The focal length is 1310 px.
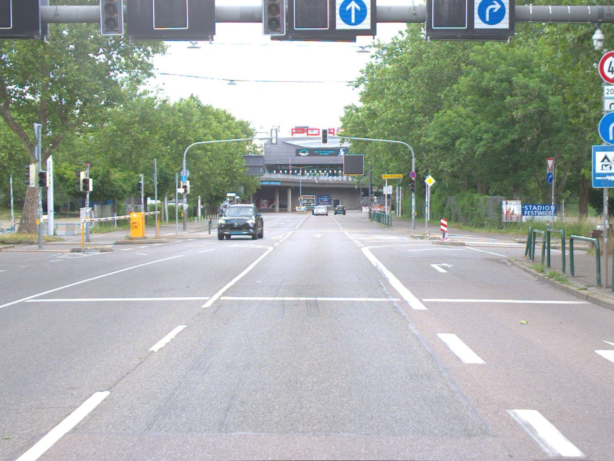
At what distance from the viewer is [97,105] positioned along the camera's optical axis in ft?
205

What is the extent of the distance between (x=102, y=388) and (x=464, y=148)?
219 feet

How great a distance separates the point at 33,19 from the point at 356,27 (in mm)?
6544

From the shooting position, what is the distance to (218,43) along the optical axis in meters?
27.7

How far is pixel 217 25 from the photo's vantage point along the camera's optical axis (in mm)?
26705

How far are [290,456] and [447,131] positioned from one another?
230 ft

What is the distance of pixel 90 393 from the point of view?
10.6m

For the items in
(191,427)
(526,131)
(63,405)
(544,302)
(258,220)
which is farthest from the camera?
(526,131)

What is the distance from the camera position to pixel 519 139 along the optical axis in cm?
7405

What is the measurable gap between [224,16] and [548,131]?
48559 mm

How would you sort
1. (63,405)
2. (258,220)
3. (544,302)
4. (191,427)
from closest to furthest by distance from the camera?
(191,427) < (63,405) < (544,302) < (258,220)

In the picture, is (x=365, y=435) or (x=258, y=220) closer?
(x=365, y=435)

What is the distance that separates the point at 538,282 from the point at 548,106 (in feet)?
150

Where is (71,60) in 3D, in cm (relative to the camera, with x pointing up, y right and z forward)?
(714, -998, 5586)

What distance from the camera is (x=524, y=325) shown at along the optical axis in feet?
57.1

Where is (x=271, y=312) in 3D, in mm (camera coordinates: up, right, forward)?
(-1182, -506, 19004)

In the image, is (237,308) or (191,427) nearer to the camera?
(191,427)

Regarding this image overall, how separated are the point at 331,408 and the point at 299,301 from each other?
10857 millimetres

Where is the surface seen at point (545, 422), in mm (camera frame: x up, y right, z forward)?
(-1353, 1697, 9340)

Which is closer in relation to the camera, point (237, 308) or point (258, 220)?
point (237, 308)

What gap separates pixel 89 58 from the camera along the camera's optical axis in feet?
191

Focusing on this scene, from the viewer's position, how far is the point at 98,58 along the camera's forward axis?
58.4 meters

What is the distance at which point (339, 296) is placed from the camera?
22326mm
